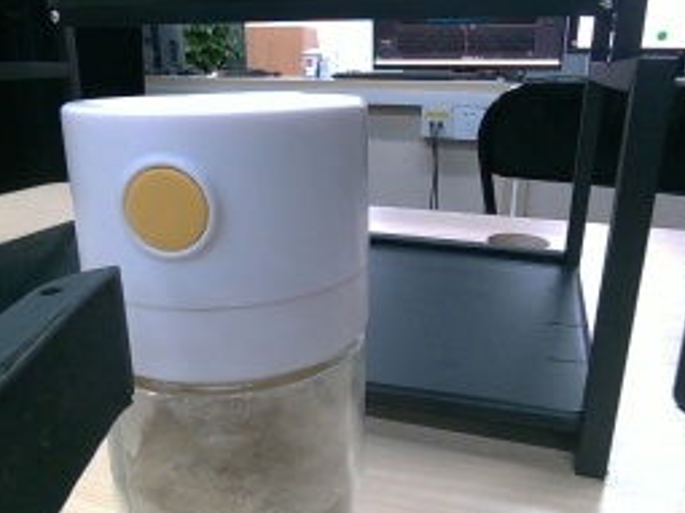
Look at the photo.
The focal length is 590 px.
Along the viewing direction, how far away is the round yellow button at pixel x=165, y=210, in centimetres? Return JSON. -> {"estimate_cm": 9.0}
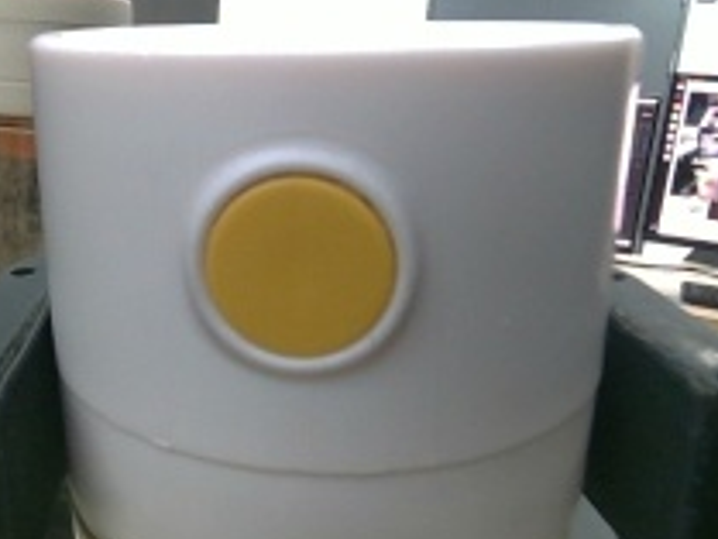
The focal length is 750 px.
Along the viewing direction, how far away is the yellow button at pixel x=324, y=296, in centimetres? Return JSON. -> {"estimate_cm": 5.2}
